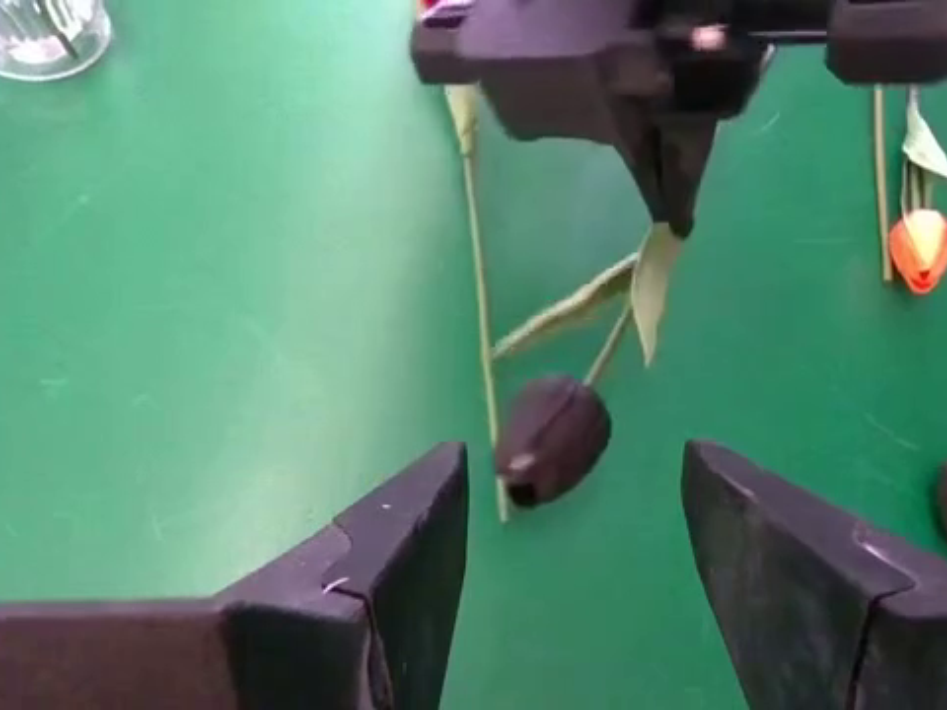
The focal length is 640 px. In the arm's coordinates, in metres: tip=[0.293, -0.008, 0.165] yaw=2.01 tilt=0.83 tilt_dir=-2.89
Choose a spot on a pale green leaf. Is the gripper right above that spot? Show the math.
Pale green leaf: at (575, 308)
Spot straight below the gripper: (465, 591)
Offset right in the picture ≈ 0.048 m
Offset up in the picture ≈ 0.131 m
Picture right, in the arm's axes = (cos(yaw), sin(yaw)) = (cos(2.01), sin(2.01)) = (-0.425, 0.905)
Picture up, in the arm's axes = (-sin(yaw), cos(yaw)) = (-0.905, -0.425)
Move = offset right × picture right + offset up × picture up = 0.048 × (-0.425, 0.905) + 0.131 × (-0.905, -0.425) = (-0.139, -0.012) m
Goal = tip + move = (0.293, -0.008) + (-0.139, -0.012) = (0.154, -0.020) m
Distance to move = √((-0.139)² + (-0.012)²) = 0.140 m
Lined up (within 0.02 m)? 0.140 ≥ 0.02, so no
